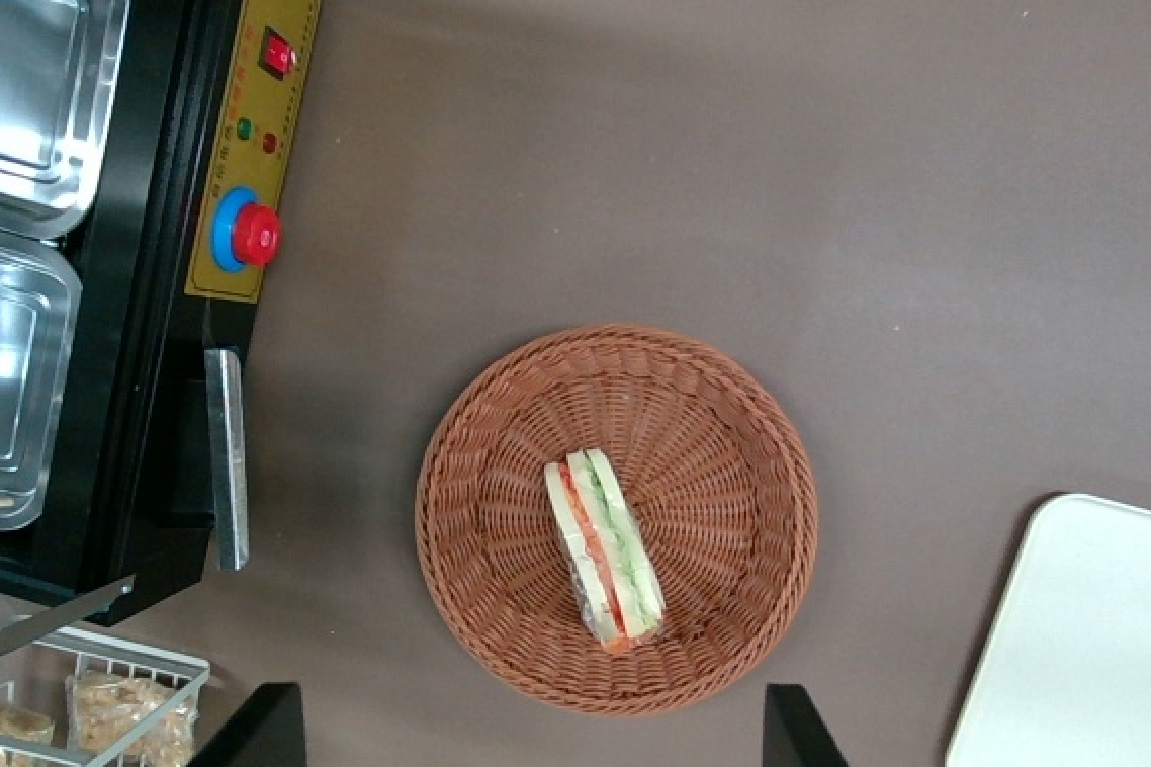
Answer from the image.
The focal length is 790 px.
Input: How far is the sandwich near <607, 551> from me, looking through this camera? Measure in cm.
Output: about 54.2 cm
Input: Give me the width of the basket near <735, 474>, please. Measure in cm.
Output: about 29.6 cm
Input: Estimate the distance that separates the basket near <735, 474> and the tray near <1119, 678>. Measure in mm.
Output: about 345 mm
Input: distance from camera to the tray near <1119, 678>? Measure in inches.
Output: about 24.0 in
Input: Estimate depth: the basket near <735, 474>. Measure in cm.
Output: about 59.8 cm
